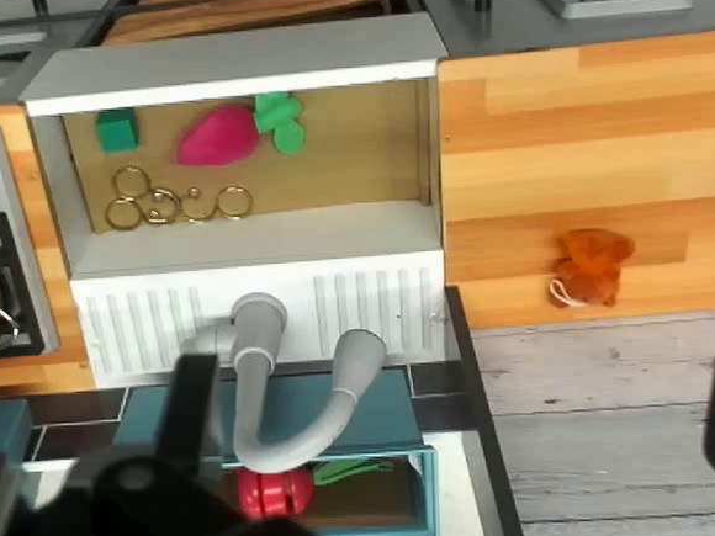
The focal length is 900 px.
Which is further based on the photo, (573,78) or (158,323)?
(158,323)

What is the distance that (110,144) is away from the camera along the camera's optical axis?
0.80m

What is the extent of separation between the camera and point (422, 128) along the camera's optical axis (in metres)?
0.81

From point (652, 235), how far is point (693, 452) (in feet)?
0.64

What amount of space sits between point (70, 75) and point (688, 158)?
532 millimetres

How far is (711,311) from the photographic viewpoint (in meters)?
0.83

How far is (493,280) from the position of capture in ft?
2.64

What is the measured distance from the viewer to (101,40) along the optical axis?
0.97 meters

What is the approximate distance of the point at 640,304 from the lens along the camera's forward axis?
32.53 inches

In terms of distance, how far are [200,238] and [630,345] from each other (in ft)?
1.32

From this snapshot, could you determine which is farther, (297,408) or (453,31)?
(453,31)

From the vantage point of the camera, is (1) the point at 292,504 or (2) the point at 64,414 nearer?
(1) the point at 292,504

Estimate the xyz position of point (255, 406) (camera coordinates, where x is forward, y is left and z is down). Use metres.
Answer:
(0.692, 0.079, 0.107)

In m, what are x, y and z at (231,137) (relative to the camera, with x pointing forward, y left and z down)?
(0.809, 0.114, -0.117)

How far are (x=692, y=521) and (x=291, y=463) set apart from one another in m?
0.28

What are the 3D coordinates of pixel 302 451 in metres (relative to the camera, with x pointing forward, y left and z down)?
(0.631, 0.039, 0.129)

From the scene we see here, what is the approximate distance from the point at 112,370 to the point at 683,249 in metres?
0.53

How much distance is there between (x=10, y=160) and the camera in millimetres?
738

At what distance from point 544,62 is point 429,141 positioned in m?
0.13

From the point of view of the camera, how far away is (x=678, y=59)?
0.71 meters

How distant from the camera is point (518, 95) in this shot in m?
0.72
